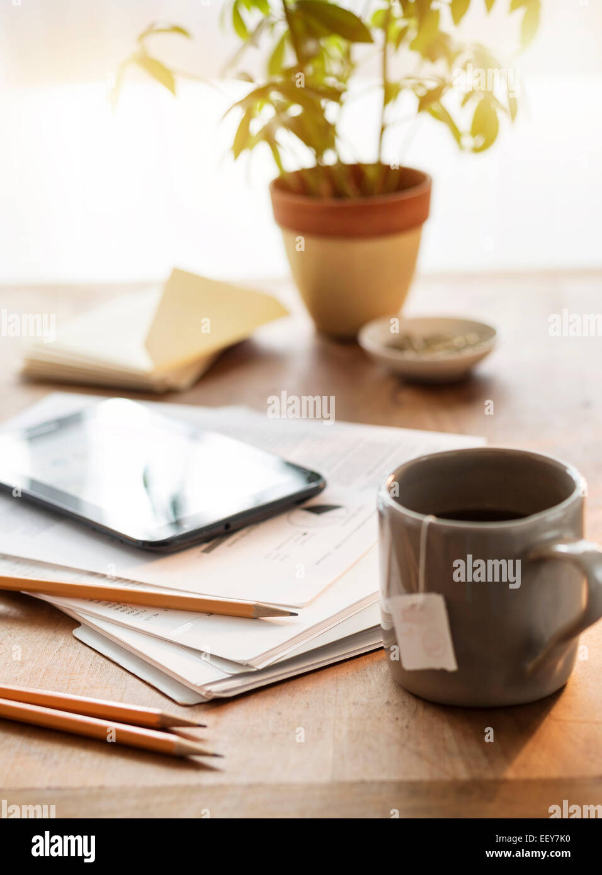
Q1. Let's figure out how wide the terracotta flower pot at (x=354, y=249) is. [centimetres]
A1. 12.5cm

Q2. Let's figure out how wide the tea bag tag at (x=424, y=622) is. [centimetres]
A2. 2.4cm

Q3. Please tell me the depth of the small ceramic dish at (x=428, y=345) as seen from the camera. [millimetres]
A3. 938mm

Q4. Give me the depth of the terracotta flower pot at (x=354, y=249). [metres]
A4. 0.949m

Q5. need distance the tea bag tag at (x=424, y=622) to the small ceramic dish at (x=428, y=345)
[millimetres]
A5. 369mm

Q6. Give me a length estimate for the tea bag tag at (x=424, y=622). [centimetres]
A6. 6.7cm

